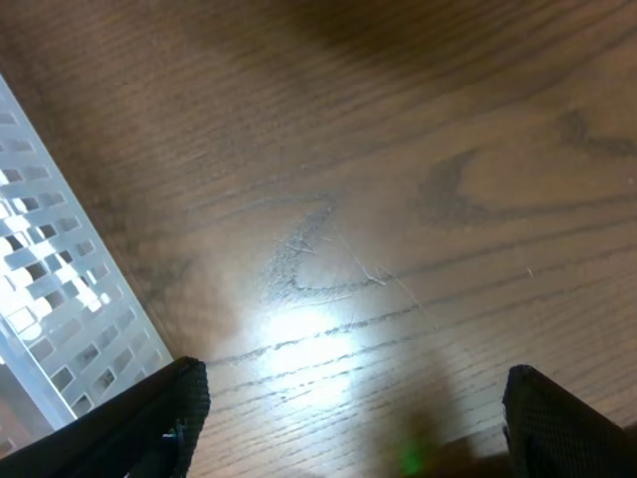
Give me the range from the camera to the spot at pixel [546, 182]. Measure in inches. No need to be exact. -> 9 inches.
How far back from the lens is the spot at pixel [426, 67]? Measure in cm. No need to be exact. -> 21 centimetres.
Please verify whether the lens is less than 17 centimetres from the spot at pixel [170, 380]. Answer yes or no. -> Yes.
